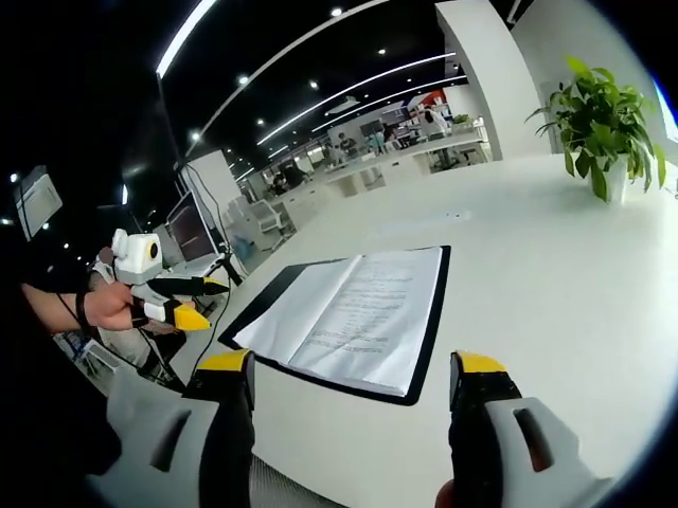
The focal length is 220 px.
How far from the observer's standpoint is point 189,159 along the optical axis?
350.7 cm

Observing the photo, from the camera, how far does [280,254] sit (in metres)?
0.836

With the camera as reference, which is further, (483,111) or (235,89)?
(235,89)

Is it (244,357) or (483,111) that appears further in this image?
(483,111)

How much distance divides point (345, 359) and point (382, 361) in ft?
0.179

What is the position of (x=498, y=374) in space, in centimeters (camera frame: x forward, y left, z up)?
(6.7, -6.2, -4.7)

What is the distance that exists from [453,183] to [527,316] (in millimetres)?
675

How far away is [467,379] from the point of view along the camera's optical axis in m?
0.071

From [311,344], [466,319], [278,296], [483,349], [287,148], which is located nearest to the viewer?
[483,349]

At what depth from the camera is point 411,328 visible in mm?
272

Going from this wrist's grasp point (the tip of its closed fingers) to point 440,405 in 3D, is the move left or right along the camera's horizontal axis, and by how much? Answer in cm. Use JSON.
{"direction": "right", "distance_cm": 8.9}

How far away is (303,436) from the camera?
196mm

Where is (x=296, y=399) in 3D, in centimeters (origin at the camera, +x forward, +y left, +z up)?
(25.1, 6.9, -18.8)

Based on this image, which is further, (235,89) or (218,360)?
(235,89)

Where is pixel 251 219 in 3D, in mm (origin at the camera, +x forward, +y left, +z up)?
(3548, 1644, 673)

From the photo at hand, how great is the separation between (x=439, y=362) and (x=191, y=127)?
4.542 meters

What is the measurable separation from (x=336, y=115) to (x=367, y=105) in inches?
36.43

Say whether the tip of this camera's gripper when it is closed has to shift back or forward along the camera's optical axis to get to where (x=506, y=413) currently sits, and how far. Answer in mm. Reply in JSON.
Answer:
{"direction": "back", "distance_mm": 85}

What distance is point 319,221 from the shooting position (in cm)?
103.0

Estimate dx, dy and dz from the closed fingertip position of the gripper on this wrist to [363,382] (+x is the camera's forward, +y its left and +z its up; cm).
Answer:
(10.2, -1.4, -8.0)

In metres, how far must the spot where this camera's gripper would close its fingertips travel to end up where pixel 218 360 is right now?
0.078

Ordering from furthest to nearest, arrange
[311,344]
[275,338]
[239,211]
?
[239,211], [275,338], [311,344]

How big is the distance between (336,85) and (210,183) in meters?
3.418

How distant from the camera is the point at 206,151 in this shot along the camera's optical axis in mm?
3790

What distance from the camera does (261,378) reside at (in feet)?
1.009

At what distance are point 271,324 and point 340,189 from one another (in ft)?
9.405

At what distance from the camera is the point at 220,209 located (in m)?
3.928
